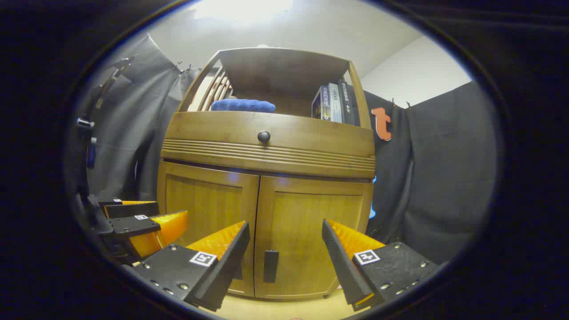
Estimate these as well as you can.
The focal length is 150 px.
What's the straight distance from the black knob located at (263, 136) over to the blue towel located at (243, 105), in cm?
roughly 14.0 cm
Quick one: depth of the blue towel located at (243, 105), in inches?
roughly 13.1 in
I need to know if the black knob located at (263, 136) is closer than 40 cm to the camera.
yes
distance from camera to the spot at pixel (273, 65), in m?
roughly 0.505 m
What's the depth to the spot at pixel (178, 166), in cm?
roughly 25.6 cm
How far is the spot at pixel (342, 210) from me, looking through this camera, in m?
roughly 0.287 m
